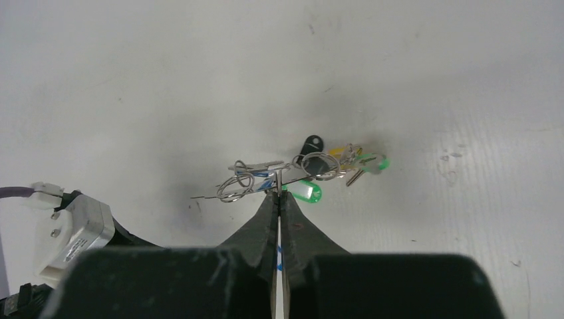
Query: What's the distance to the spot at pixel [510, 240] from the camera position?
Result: ~24.0 cm
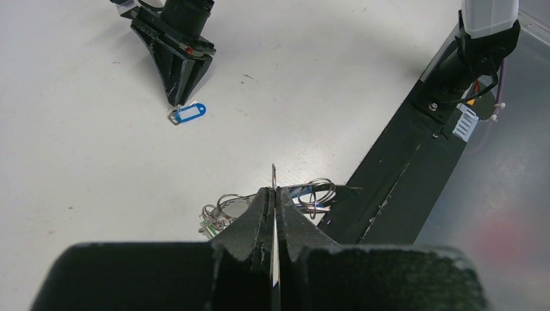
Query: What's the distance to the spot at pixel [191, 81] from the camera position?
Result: ~41.5 cm
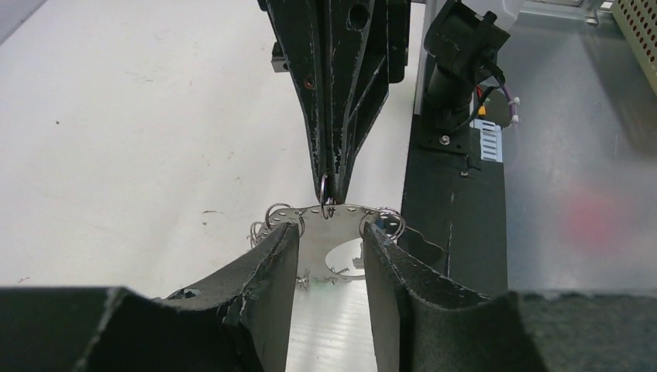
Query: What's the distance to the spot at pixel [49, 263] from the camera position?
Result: ~38.0 cm
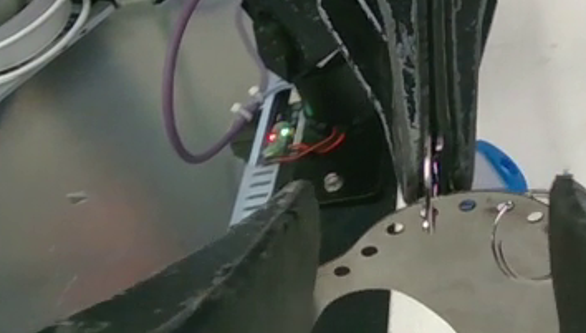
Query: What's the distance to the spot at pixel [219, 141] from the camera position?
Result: ~62.3 cm
